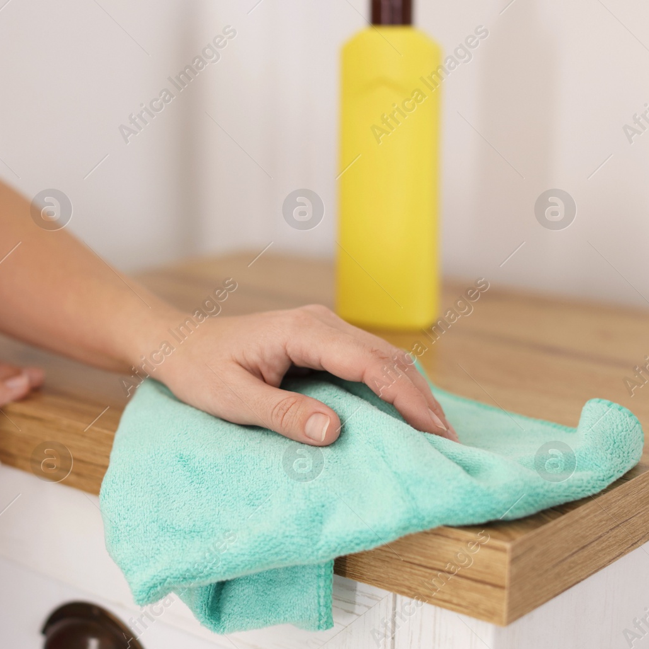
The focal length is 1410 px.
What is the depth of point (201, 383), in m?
0.832
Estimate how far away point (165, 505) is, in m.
0.766
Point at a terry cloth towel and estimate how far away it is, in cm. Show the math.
Pixel: (326, 498)
Edge pixels: (104, 530), (641, 442)
Apparent size = √((641 - 104)² + (530 - 442)²) = 544 px
Physical size ≈ 29.0 cm
Distance from the camera = focal length · physical size / apparent size = 1410 · 29.0 / 544 = 75.2 cm
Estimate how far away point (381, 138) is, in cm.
105.5
